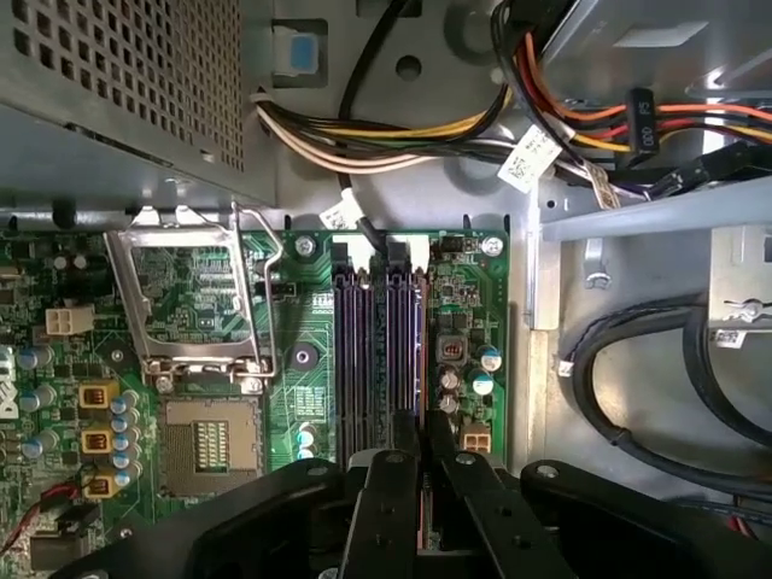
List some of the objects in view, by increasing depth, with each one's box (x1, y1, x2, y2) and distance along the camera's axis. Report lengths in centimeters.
- black cable: [491, 0, 585, 166]; 13.0 cm
- black cable: [682, 306, 772, 448]; 17.3 cm
- cylindrical capacitor: [440, 368, 461, 391]; 17.5 cm
- cylindrical capacitor: [439, 394, 458, 415]; 17.6 cm
- white plastic connector: [46, 305, 94, 335]; 17.8 cm
- cylindrical capacitor: [476, 345, 503, 373]; 17.8 cm
- cylindrical capacitor: [468, 368, 495, 396]; 17.8 cm
- cylindrical capacitor: [17, 346, 53, 370]; 18.0 cm
- cylindrical capacitor: [21, 429, 59, 460]; 18.2 cm
- metal CPU socket bracket: [105, 203, 283, 394]; 18.3 cm
- cylindrical capacitor: [111, 445, 141, 470]; 18.4 cm
- cylindrical capacitor: [111, 409, 139, 433]; 18.4 cm
- black cable: [672, 499, 772, 527]; 18.4 cm
- cylindrical capacitor: [112, 427, 140, 451]; 18.4 cm
- green motherboard: [0, 230, 509, 579]; 18.4 cm
- cylindrical capacitor: [113, 462, 141, 489]; 18.5 cm
- cylindrical capacitor: [110, 390, 139, 415]; 18.7 cm
- cylindrical capacitor: [18, 385, 57, 413]; 18.8 cm
- black cable: [572, 312, 772, 501]; 19.6 cm

